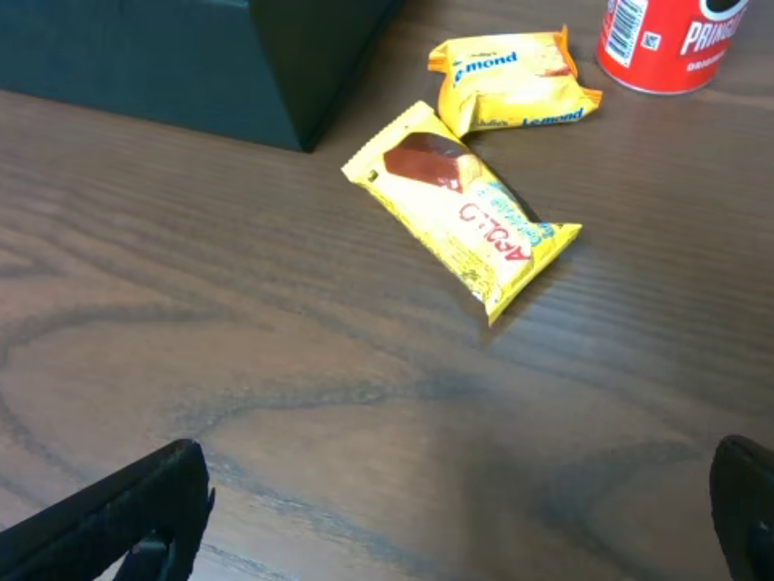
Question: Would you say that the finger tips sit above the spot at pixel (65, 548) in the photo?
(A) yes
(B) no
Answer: A

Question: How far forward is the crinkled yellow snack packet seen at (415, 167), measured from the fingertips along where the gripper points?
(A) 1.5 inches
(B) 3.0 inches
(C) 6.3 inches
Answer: C

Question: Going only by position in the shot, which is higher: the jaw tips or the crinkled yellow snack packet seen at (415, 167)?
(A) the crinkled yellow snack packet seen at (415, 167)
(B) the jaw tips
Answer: A

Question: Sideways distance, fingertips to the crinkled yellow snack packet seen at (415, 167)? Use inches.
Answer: Left by 0.7 inches

